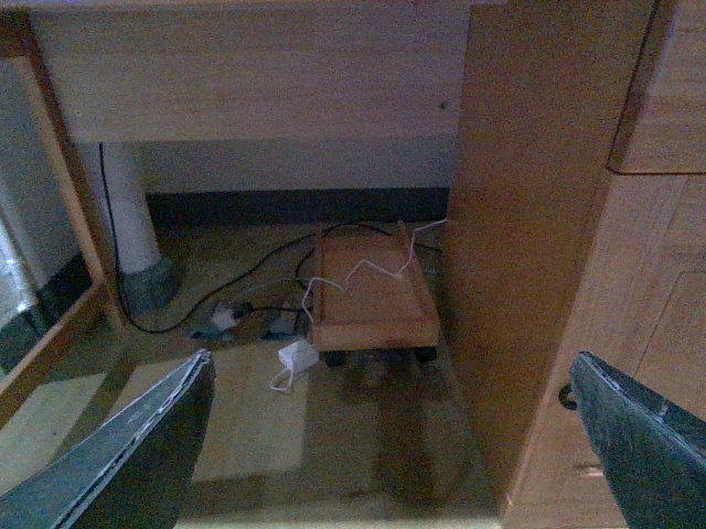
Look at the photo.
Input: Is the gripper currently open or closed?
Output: The gripper is open.
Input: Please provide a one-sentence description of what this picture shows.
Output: The picture shows a dim floor area beneath pale wooden furniture, with a low wooden tray, black and white cables, a white adapter and a wooden cabinet on the right.
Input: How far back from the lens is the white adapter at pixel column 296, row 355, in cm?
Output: Roughly 88.7cm.
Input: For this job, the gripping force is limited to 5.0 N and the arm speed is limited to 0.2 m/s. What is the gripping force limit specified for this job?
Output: The gripping force limit is 5.0 N.
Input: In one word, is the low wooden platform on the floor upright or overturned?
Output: Upright
